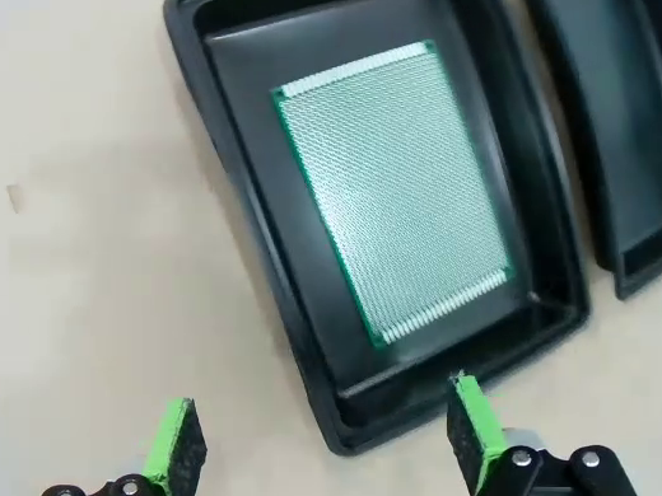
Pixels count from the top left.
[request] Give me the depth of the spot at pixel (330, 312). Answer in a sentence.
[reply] I'd say 191 mm.
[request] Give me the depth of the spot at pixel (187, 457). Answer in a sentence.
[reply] I'd say 117 mm.
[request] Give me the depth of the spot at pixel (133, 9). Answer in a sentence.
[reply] I'd say 159 mm.
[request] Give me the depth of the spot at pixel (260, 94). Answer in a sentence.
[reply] I'd say 175 mm.
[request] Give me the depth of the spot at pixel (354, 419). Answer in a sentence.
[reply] I'd say 180 mm.
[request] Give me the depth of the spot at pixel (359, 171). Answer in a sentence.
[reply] I'd say 189 mm.
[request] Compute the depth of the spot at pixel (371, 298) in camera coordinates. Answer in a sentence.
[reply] Its depth is about 195 mm.
